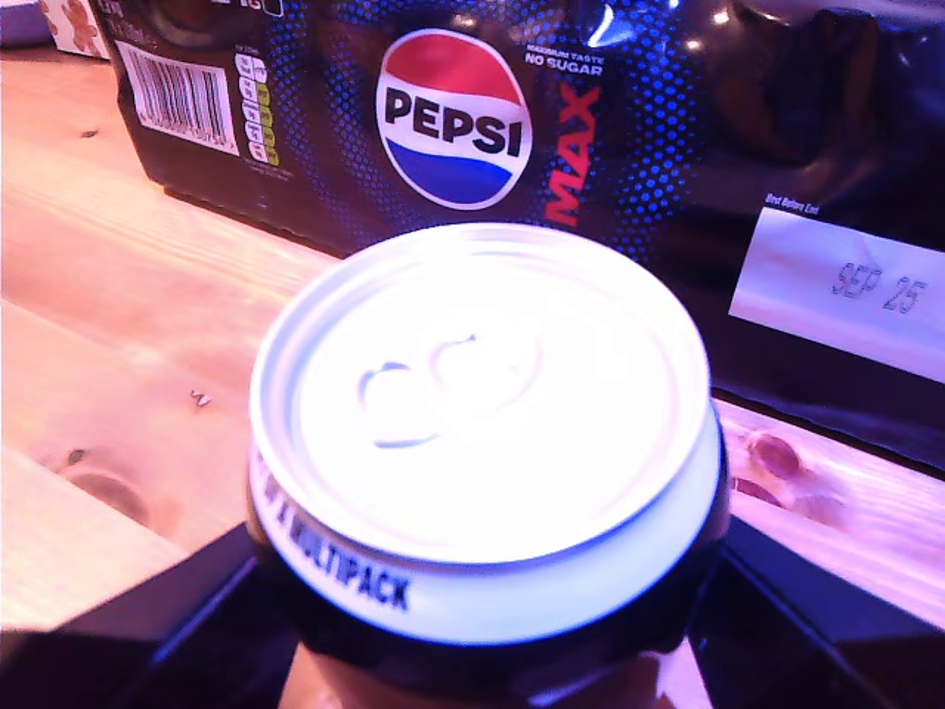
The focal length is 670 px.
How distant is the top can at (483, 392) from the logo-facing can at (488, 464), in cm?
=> 1.0
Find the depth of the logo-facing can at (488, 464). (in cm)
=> 7.2
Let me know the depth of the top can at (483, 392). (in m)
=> 0.080
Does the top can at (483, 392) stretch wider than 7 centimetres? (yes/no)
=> no
